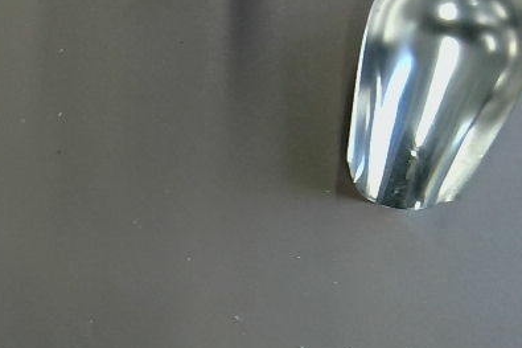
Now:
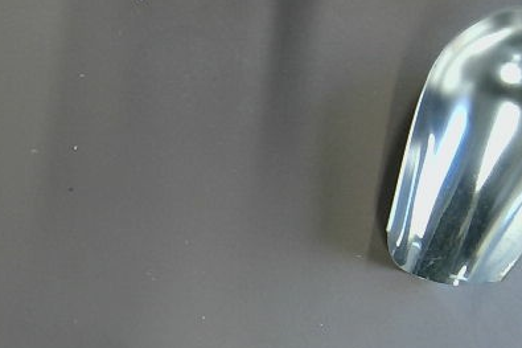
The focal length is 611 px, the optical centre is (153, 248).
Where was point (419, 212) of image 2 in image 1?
[376, 147]
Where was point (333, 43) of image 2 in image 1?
[287, 2]
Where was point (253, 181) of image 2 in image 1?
[224, 132]
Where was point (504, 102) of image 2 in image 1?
[444, 38]
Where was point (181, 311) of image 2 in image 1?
[168, 255]
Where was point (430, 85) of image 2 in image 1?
[374, 26]
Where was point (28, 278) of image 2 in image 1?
[25, 237]
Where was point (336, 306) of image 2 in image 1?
[310, 239]
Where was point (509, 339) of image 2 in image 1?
[475, 256]
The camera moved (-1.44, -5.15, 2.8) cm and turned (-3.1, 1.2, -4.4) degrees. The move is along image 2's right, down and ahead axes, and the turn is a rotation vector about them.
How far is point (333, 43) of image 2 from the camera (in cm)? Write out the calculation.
In image 1: (287, 2)
Lens distortion: small
Without the rotation = (287, 2) rotated by (3.1, -1.2, 4.4) degrees = (297, -25)
Parallax in y = -25 − 43 = -68 px
Pixels from centre = -25 − 248 = -273 px
Depth = (focal length × move down − pixels from centre × move ahead) / parallax = (611 × (-5.15) − (-273) × 2.8) / (-68) = (-3146.65 − (-764.4)) / (-68) = -2382.25 / (-68) = 35.0 cm
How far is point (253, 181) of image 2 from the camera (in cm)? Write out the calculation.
In image 1: (224, 132)
Lens distortion: small
Without the rotation = (224, 132) rotated by (3.1, -1.2, 4.4) degrees = (222, 103)
Parallax in y = 103 − 181 = -78 px
Pixels from centre = 103 − 248 = -145 px
Depth = (focal length × move down − pixels from centre × move ahead) / parallax = (611 × (-5.15) − (-145) × 2.8) / (-78) = (-3146.65 − (-406)) / (-78) = -2740.65 / (-78) = 35.1 cm
